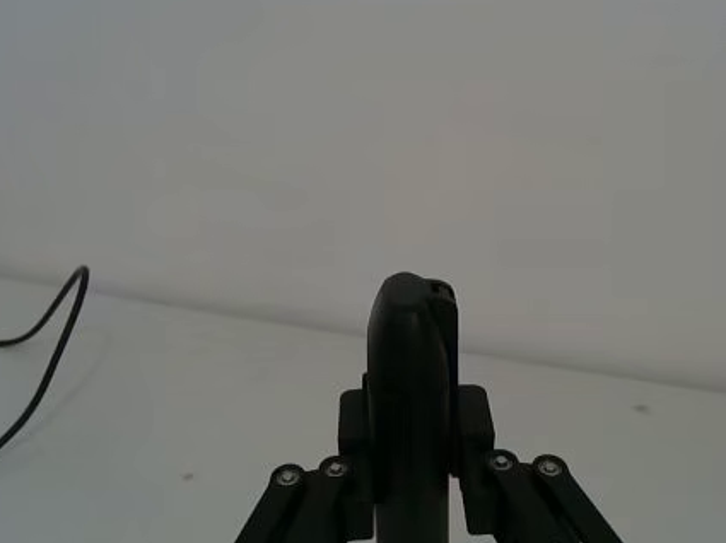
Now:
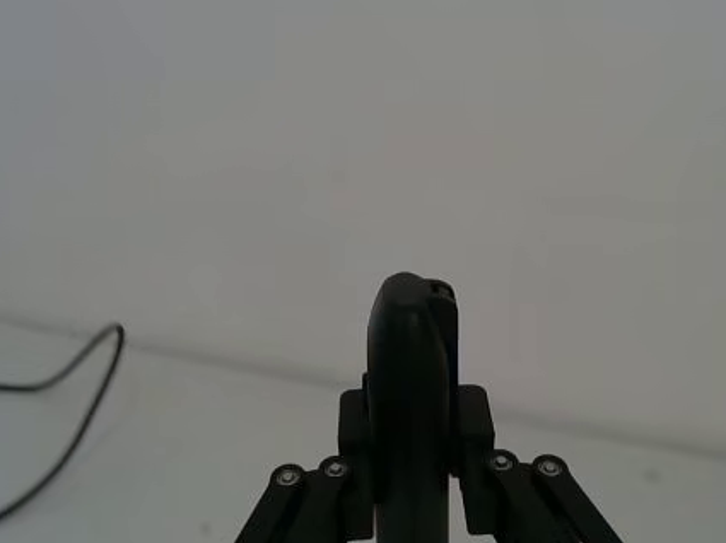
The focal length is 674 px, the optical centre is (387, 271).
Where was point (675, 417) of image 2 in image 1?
[661, 353]
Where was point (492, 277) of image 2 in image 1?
[474, 213]
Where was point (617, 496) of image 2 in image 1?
[604, 431]
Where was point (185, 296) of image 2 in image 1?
[154, 241]
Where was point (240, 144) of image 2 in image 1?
[204, 76]
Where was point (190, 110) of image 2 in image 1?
[150, 40]
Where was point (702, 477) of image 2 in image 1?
[690, 411]
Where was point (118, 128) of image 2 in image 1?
[74, 62]
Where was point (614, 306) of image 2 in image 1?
[599, 240]
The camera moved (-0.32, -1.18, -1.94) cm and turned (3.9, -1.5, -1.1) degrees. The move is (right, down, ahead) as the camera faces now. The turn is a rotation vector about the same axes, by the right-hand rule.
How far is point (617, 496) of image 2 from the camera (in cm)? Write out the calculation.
Match in image 1: (604, 431)
Lens distortion: small
Corrected for the turn = (604, 431) rotated by (-3.9, 1.5, 1.1) degrees = (624, 486)
Disparity in y = 486 - 496 = -10 px
Pixels from centre = 486 - 271 = 215 px
Depth = (focal length × move down - pixels from centre × move ahead) / disparity = (674 × (-1.18) - 215 × (-1.94)) / (-10) = (-795.32 - (-417.1)) / (-10) = -378.22 / (-10) = 37.8 cm
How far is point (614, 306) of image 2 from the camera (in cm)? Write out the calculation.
Match in image 1: (599, 240)
Lens distortion: small
Corrected for the turn = (599, 240) rotated by (-3.9, 1.5, 1.1) degrees = (619, 290)
Disparity in y = 290 - 306 = -16 px
Pixels from centre = 290 - 271 = 19 px
Depth = (focal length × move down - pixels from centre × move ahead) / disparity = (674 × (-1.18) - 19 × (-1.94)) / (-16) = (-795.32 - (-36.86)) / (-16) = -758.46 / (-16) = 47.4 cm
